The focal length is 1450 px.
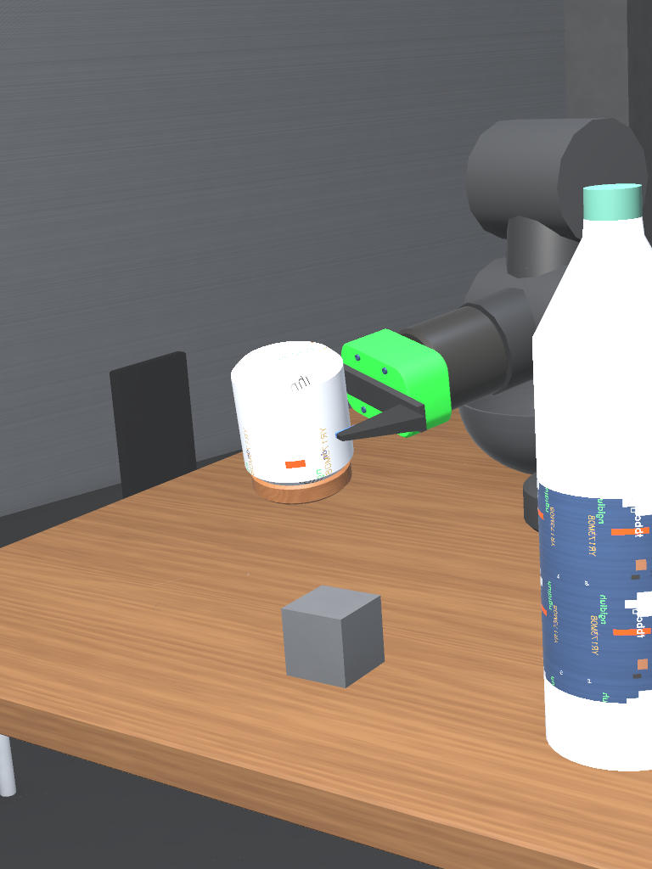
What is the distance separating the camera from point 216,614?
3.477ft

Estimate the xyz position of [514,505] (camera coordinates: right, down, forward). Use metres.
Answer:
(0.164, 0.062, 1.265)

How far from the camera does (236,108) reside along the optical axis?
4553 millimetres

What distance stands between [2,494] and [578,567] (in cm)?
359.1

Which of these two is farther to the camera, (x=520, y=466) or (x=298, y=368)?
(x=520, y=466)

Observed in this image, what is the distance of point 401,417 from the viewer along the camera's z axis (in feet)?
3.259

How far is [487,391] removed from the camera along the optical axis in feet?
3.512

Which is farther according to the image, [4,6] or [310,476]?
[4,6]

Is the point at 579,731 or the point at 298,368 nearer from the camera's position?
the point at 579,731

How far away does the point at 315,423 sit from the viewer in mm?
978

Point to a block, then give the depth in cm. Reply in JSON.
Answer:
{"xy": [333, 636], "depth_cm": 91.5}

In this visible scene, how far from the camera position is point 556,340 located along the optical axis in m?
0.752

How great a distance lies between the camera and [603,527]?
75.8cm

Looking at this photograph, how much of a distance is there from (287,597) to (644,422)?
1.357ft

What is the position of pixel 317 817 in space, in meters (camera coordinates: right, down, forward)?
(-0.005, 0.212, 0.805)

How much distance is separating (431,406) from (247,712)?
0.262m

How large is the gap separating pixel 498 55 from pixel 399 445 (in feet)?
13.441

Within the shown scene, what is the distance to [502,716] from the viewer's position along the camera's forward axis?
86.5 cm
